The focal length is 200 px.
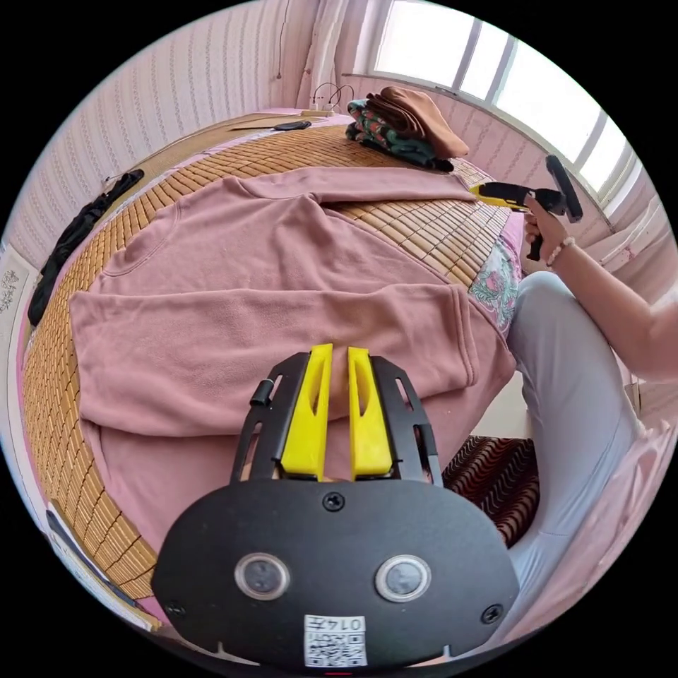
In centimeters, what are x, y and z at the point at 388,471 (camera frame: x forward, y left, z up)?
(6.1, -1.7, -4.4)

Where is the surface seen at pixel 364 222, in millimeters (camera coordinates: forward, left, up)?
(283, -40, 200)

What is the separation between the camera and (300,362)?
105 mm

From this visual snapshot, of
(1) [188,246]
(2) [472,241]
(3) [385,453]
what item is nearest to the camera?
(3) [385,453]

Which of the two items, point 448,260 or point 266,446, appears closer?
point 266,446

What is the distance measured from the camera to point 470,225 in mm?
332

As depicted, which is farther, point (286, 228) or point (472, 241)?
point (472, 241)

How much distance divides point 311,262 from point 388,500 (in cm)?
23.8

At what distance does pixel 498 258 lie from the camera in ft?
1.017

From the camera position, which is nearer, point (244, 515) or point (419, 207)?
point (244, 515)

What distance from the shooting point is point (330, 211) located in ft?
0.889

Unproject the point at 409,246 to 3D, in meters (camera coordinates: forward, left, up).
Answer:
(0.277, -0.108, 0.156)

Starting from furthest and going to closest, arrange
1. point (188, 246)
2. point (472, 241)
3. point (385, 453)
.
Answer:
1. point (472, 241)
2. point (188, 246)
3. point (385, 453)

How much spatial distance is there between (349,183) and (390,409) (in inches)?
16.15

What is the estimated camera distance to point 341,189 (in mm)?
295

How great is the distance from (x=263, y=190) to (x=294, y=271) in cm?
21.6

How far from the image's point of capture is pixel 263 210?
252 mm

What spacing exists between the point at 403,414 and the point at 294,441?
4.5 centimetres

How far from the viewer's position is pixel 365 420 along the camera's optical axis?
77mm

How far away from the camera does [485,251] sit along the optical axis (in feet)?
1.012

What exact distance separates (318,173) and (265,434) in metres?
0.461

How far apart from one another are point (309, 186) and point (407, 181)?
23.0 centimetres

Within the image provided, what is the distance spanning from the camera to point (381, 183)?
321mm
